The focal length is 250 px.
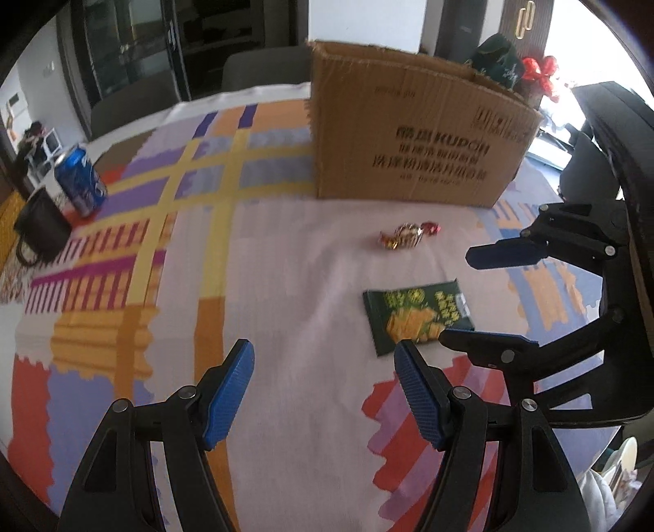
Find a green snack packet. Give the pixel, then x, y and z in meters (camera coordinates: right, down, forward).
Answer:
(418, 317), at (0.072, 0.030, 0.180)

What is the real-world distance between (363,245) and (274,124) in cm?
29.2

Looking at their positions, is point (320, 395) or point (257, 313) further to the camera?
point (257, 313)

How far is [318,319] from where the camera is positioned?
189 mm

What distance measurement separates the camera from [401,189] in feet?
0.80

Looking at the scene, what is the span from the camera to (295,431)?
0.476 ft

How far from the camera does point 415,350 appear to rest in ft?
0.33

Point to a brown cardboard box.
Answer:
(413, 135)

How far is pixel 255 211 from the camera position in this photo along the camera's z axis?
24.6cm

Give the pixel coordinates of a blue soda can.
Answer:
(80, 180)

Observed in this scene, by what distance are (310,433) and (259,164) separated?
30.0 centimetres

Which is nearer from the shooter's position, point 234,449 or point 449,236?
point 234,449

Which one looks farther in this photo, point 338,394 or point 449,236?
point 449,236

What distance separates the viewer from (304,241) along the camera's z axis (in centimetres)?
22.7

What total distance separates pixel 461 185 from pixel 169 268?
1.031 feet

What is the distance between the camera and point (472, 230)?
24.6 centimetres

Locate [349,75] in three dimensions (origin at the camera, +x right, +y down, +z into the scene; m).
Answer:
(0.018, -0.147, 0.138)

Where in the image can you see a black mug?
(41,231)

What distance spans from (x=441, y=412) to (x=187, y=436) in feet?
0.26

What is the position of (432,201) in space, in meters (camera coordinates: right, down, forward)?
(0.123, -0.088, 0.259)

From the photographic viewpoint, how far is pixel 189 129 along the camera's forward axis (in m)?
0.38
